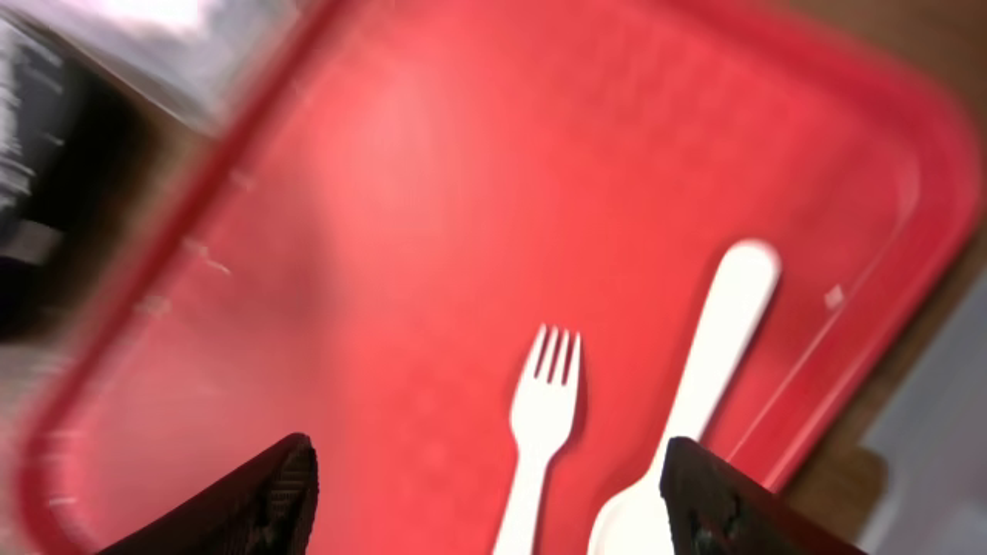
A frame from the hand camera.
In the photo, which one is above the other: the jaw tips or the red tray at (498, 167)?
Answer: The red tray at (498, 167).
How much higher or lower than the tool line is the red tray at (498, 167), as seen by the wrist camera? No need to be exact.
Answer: 0.02 metres up.
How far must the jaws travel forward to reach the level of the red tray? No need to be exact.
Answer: 0.16 metres.
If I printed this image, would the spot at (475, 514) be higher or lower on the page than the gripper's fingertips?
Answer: Lower.
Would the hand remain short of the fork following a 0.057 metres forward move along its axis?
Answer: Yes.
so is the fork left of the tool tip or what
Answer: No.
